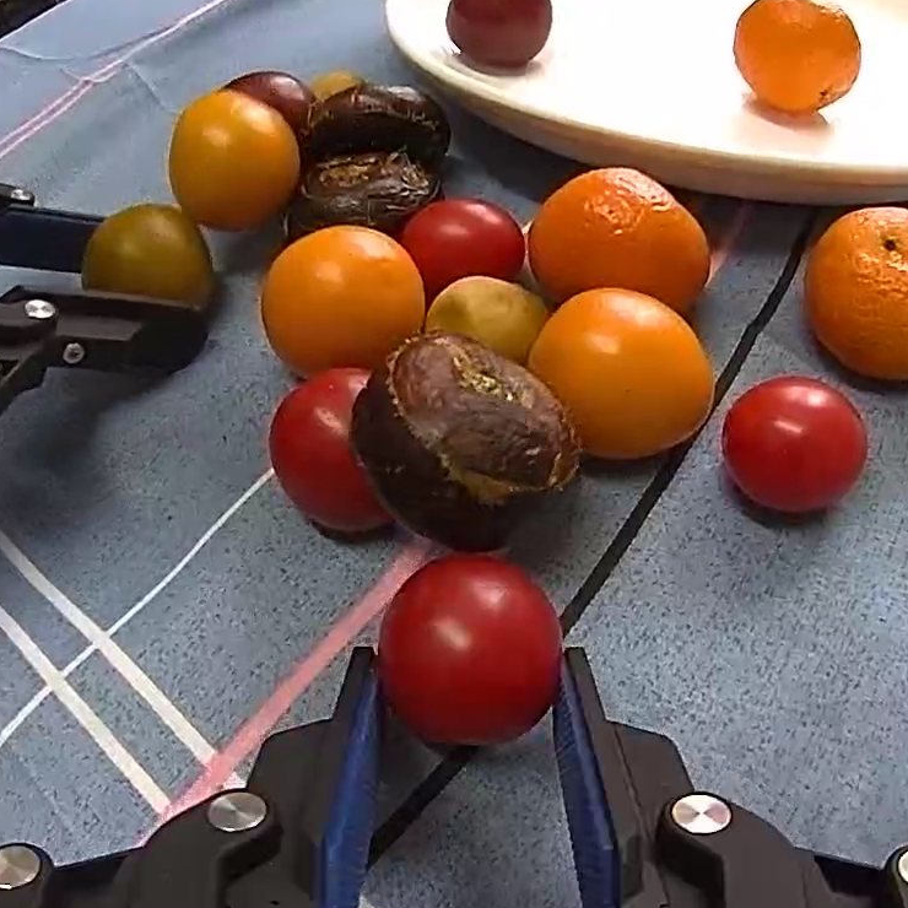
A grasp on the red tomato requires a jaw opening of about 1.1 inches.
